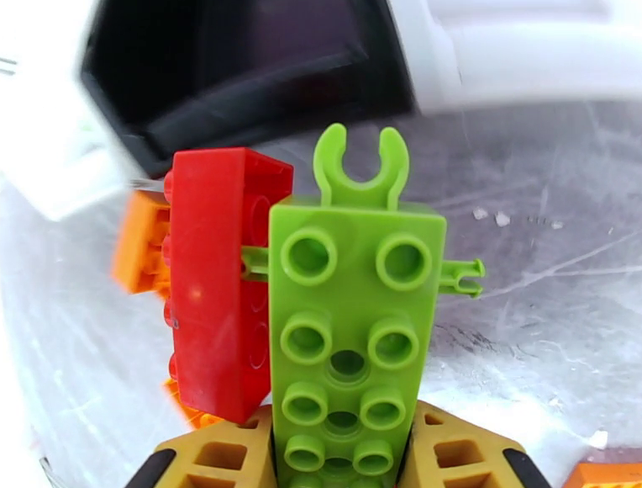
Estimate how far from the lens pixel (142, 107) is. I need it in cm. around 13.2 cm
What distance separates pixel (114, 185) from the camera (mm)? around 155 mm
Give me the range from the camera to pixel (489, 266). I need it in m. around 0.125 m
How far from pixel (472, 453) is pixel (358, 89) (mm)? around 106 mm
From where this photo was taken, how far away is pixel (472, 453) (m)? around 0.061 m
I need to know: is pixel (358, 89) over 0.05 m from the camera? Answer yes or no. yes
